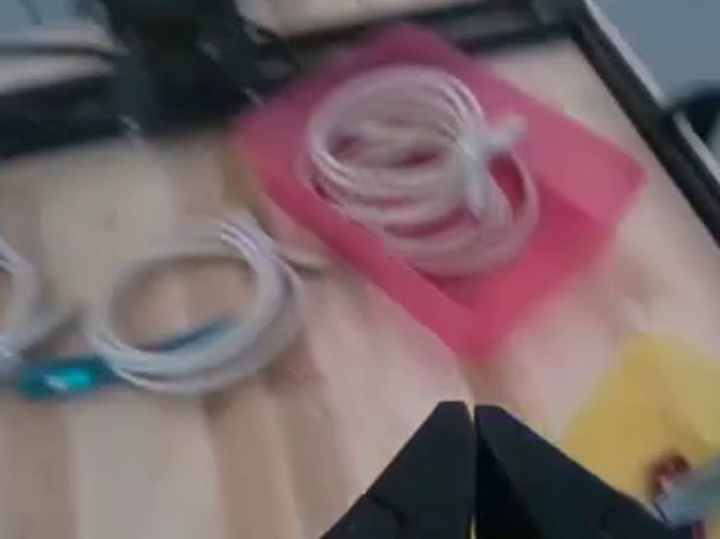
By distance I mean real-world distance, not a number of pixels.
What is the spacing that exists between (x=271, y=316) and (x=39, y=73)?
373 mm

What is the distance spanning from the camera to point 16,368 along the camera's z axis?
1.710ft

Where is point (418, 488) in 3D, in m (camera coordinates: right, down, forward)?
(0.006, 0.023, 0.076)

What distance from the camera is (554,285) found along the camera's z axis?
0.537m

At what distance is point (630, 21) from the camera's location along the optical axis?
84.94 inches

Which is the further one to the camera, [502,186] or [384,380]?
[502,186]

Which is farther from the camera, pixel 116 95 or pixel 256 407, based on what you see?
pixel 116 95

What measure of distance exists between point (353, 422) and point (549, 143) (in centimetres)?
27.0

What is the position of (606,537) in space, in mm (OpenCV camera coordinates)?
(22, 24, 64)

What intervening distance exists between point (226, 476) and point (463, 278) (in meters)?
0.218

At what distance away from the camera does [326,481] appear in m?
0.460

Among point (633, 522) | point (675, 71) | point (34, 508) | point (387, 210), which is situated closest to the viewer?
point (633, 522)

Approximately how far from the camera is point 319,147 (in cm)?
56.8

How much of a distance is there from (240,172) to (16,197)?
183mm

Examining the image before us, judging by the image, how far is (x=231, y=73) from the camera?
0.646 m

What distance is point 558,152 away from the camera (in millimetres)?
576

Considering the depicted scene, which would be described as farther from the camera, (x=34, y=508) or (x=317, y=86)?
(x=317, y=86)

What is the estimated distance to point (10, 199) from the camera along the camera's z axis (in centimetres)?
62.3

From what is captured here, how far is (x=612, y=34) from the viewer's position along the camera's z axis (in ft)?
2.333

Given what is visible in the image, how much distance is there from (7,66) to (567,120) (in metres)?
0.523

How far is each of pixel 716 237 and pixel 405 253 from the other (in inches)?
9.75

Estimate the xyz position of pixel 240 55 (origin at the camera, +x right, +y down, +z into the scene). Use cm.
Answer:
(-10.2, -18.4, 65.5)

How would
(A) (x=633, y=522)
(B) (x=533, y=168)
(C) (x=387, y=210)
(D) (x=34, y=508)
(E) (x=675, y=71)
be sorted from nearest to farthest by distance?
(A) (x=633, y=522), (D) (x=34, y=508), (C) (x=387, y=210), (B) (x=533, y=168), (E) (x=675, y=71)
